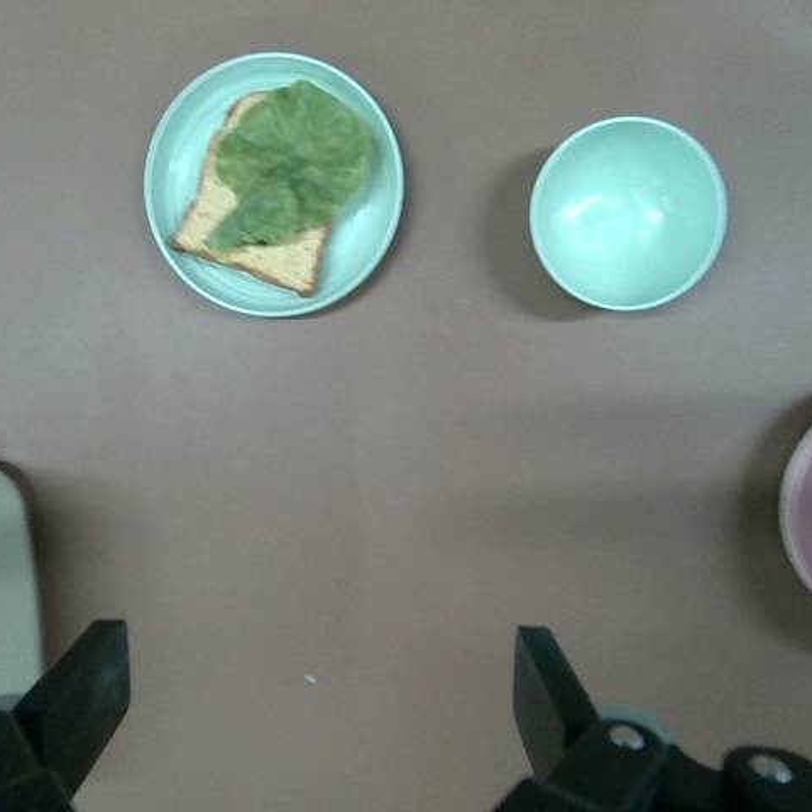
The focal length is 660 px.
Measured along the approach axis, the fingertips are short of the light blue plate near <364, 229> by 0.37 m.
Measured left/right from the fingertips, the light blue plate near <364, 229> sits 0.01 m right.
In the gripper's frame, the light blue plate near <364, 229>'s up/down displacement from the approach line is 0.18 m up.
